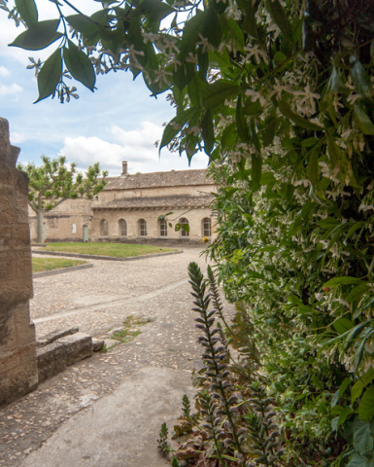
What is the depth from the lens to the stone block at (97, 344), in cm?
423.8
